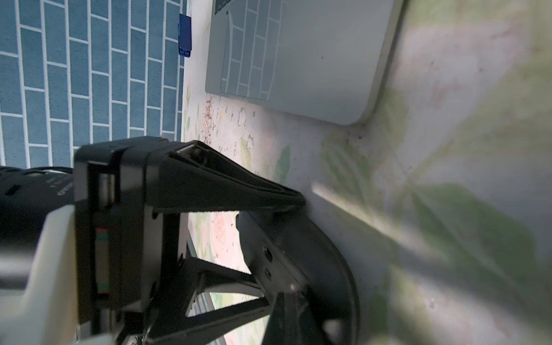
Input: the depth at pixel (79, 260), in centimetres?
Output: 9.7 cm.
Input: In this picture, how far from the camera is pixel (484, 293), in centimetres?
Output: 6.3 cm.
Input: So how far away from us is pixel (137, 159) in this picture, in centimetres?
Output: 9.2 cm.
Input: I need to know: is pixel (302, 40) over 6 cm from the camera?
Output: Yes.
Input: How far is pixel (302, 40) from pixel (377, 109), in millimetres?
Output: 66 mm.
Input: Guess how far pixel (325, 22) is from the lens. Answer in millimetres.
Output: 114 mm.
